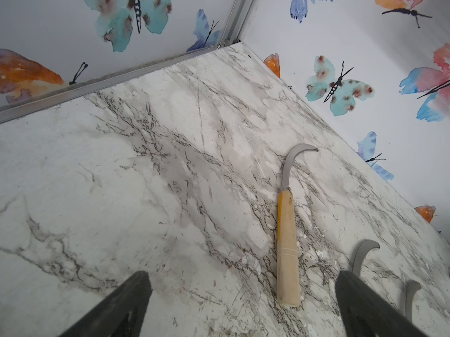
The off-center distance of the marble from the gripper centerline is 4.3 inches left.
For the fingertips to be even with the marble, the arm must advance 4.4 inches.
